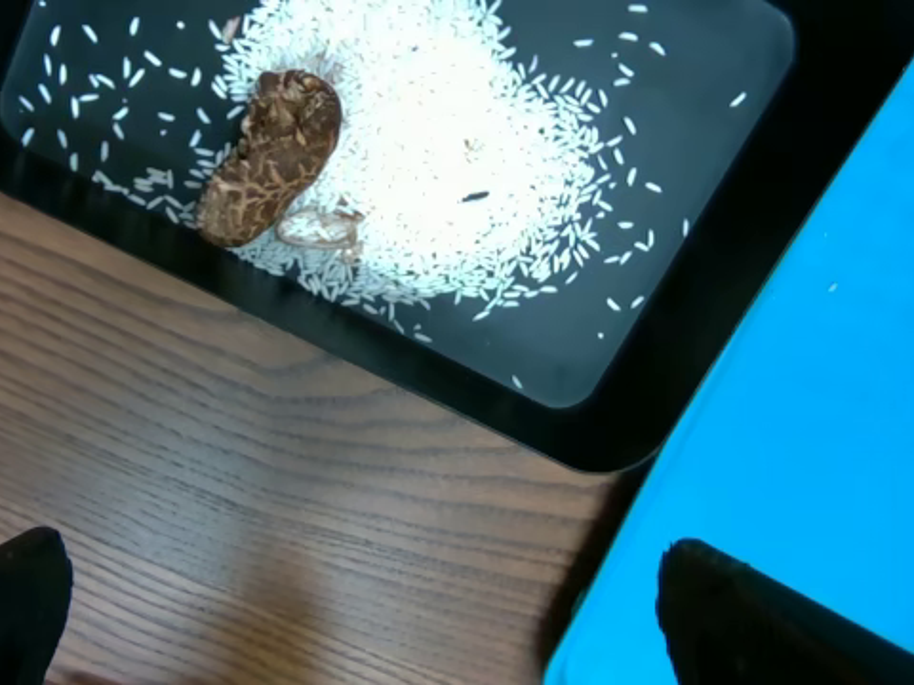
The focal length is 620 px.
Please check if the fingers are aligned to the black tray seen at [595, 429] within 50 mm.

no

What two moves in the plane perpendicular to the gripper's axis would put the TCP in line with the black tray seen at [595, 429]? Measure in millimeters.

right by 89, down by 64

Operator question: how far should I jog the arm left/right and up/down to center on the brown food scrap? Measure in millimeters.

left by 30, up by 40

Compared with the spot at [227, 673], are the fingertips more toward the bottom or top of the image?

top

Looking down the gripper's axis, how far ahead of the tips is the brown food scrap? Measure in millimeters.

135

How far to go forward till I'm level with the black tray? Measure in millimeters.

133

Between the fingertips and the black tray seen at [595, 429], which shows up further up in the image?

the black tray seen at [595, 429]

